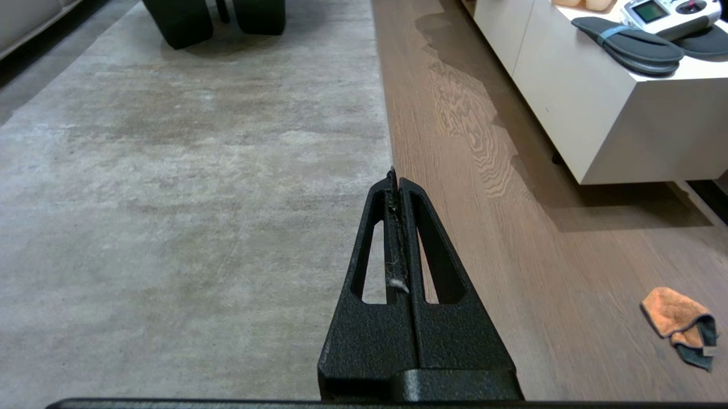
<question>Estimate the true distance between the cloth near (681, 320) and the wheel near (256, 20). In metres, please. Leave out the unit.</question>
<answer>2.01</answer>
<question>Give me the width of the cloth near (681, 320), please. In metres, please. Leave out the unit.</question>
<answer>0.10</answer>
